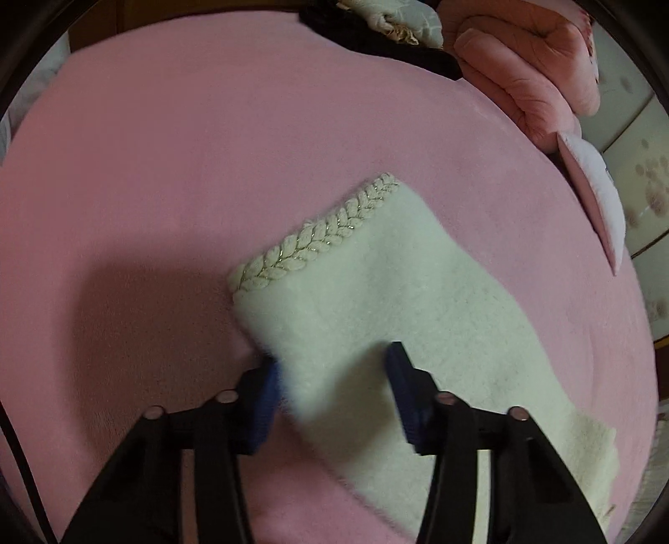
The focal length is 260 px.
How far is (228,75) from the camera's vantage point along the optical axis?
15.1cm

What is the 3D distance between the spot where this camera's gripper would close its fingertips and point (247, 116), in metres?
0.159

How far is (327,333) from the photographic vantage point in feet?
0.370

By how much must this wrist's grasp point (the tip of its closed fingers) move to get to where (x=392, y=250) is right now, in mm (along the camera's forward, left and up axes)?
(2, -30, 53)

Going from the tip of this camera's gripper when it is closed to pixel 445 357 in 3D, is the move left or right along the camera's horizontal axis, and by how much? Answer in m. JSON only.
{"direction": "right", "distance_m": 0.059}

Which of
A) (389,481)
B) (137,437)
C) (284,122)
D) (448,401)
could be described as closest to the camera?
(137,437)

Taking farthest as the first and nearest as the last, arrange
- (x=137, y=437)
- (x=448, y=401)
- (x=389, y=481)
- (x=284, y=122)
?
(x=284, y=122), (x=389, y=481), (x=448, y=401), (x=137, y=437)

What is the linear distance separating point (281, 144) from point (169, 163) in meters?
0.069

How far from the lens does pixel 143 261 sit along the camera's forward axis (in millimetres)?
97

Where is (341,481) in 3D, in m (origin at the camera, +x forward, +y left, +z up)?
(0.101, -0.003, -0.097)

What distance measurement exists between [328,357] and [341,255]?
4.7 centimetres

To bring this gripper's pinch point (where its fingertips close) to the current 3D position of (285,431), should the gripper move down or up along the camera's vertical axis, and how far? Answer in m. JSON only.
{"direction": "down", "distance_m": 0.031}

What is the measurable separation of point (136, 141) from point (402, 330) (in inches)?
7.85

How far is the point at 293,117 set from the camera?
0.491 ft

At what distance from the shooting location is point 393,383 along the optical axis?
0.324 ft

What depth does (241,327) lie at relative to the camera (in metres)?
0.105

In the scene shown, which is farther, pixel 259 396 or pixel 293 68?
pixel 293 68

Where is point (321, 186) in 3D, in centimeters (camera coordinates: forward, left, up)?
(13.6, 0.8, 5.4)

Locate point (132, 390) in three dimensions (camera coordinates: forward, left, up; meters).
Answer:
(0.080, 0.088, -0.046)

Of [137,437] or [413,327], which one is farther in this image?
[413,327]

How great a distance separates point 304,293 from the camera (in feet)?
0.369

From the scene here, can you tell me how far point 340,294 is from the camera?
119mm

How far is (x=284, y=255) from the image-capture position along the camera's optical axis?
11.4 centimetres

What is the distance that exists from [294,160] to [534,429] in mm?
167

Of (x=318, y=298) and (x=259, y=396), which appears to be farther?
(x=318, y=298)

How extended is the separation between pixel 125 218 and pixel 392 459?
181mm
